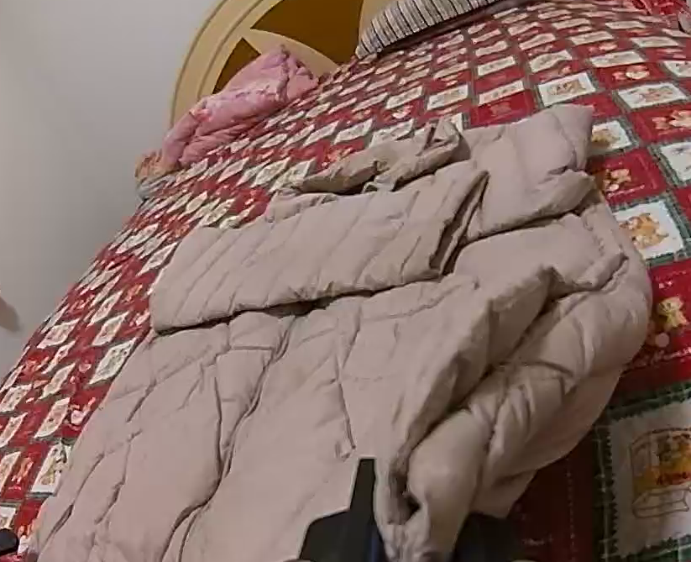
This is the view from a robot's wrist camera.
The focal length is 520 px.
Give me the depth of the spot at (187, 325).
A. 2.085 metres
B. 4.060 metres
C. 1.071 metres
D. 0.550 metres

D

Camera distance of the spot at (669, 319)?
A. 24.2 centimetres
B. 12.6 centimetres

A

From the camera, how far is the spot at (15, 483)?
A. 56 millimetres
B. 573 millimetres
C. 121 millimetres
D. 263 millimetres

B

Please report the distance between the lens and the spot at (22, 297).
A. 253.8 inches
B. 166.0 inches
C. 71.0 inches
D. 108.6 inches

C

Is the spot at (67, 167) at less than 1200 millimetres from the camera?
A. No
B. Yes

A

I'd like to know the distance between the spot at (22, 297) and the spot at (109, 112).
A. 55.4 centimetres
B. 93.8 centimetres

B

